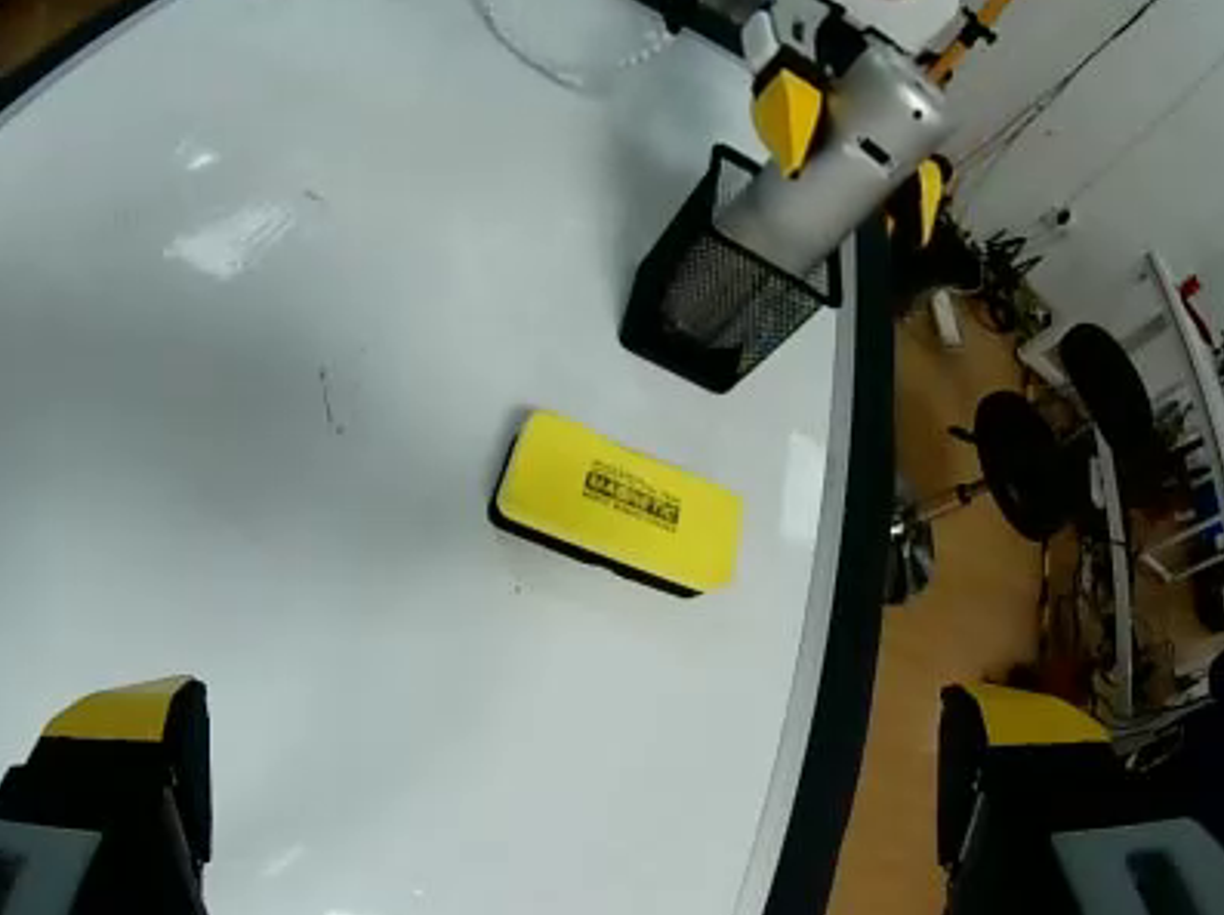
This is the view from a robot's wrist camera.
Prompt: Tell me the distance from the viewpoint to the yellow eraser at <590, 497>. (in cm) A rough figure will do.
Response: About 27 centimeters.

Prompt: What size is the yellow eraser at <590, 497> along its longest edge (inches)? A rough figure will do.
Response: About 4 inches.

